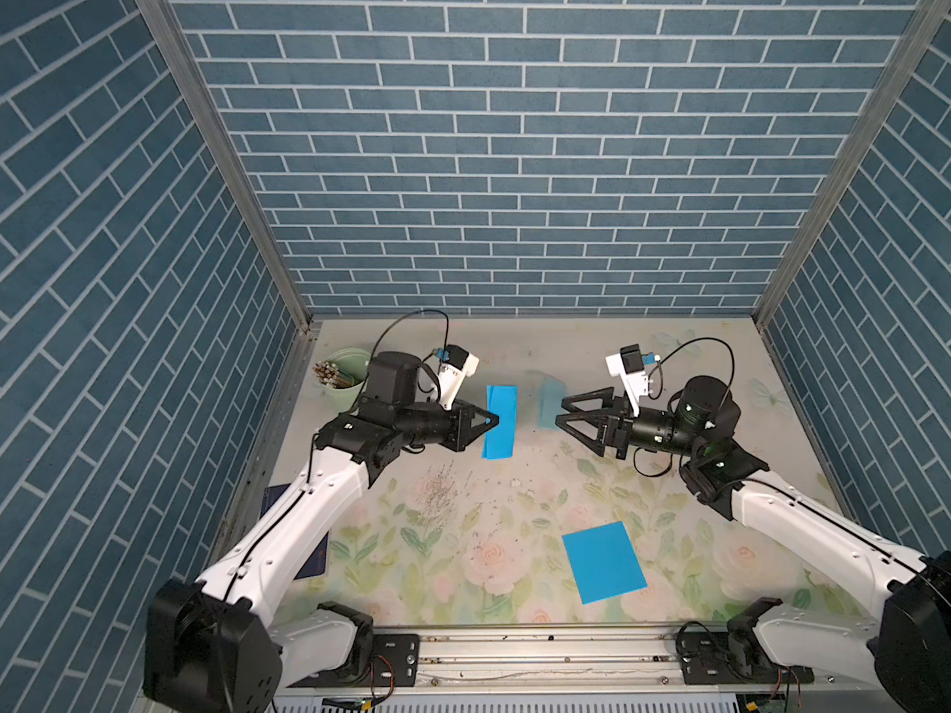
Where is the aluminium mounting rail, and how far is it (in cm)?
(631, 658), 77.1 cm
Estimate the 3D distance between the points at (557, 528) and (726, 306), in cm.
74.0
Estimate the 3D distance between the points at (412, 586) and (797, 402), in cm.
93.5
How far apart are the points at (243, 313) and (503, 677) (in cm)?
84.4
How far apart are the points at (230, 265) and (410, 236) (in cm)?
36.6
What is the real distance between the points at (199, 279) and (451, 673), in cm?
79.2
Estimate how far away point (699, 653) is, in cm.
75.2
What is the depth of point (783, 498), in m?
0.544
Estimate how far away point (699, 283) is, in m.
1.186
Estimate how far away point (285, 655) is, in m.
0.485
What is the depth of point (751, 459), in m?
0.612
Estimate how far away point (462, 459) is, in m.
0.977
